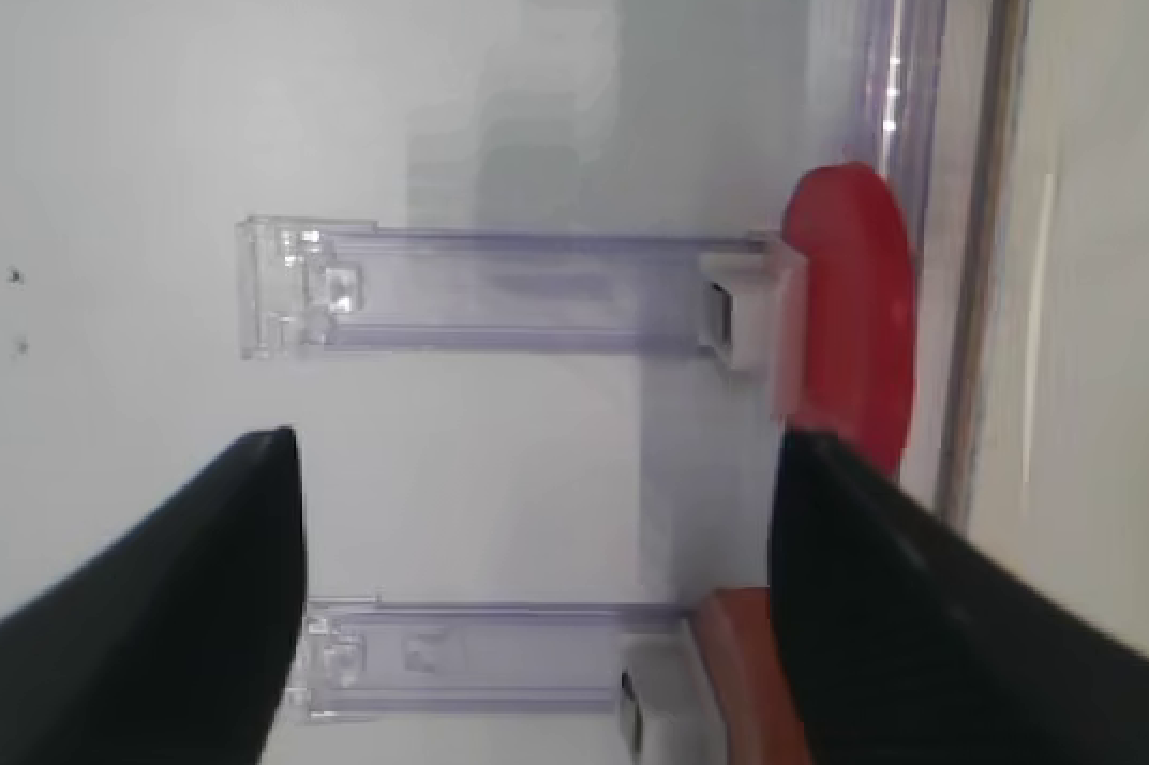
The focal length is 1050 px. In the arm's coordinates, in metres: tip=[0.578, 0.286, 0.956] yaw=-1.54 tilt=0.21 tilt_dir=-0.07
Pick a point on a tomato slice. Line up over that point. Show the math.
Tomato slice: at (856, 311)
Spot straight below the gripper: (516, 225)
Gap right in the picture ≈ 0.073 m
Gap up in the picture ≈ -0.009 m
Picture right, in the arm's axes = (cos(yaw), sin(yaw)) = (cos(-1.54), sin(-1.54)) = (0.031, -1.000)
Picture up, in the arm's axes = (-sin(yaw), cos(yaw)) = (1.000, 0.031)
Move = gap right × picture right + gap up × picture up = 0.073 × (0.031, -1.000) + (-0.009) × (1.000, 0.031) = (-0.007, -0.073) m
Target = tip + move = (0.578, 0.286) + (-0.007, -0.073) = (0.571, 0.213) m
Length of the move = √((-0.007)² + (-0.073)²) = 0.073 m
Already lined up (within 0.02 m)? 0.073 ≥ 0.02, so no
